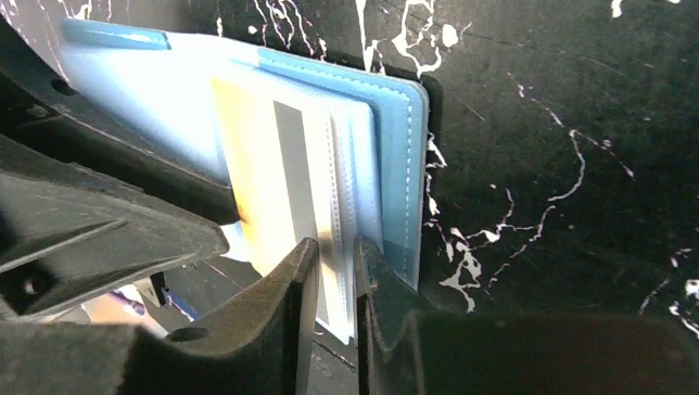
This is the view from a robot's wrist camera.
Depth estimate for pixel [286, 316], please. Approx. 96 millimeters
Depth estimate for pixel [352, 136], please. Approx. 126 millimeters
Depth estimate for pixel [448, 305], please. Approx. 145 millimeters
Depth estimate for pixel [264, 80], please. Approx. 140 millimeters
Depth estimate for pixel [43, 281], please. Approx. 175 millimeters
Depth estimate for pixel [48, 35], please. Approx. 280 millimeters
